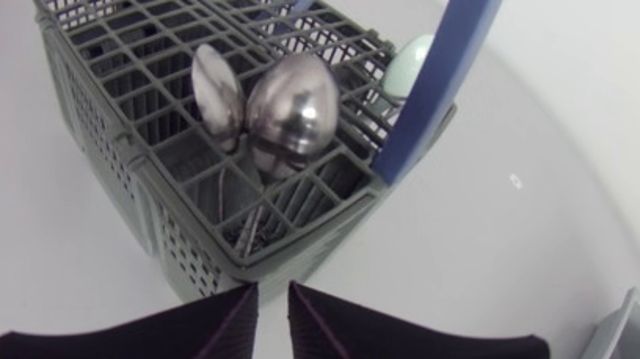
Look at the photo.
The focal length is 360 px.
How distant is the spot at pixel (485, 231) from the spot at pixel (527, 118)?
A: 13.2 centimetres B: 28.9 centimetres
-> B
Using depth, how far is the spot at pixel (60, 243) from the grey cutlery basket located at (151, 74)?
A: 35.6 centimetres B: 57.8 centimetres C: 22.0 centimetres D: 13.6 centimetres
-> D
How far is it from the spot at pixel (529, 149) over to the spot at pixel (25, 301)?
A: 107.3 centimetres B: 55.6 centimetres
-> B
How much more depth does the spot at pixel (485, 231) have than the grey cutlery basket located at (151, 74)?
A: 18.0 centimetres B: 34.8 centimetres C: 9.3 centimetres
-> A
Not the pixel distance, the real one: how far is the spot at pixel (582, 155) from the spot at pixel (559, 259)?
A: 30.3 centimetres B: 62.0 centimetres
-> A
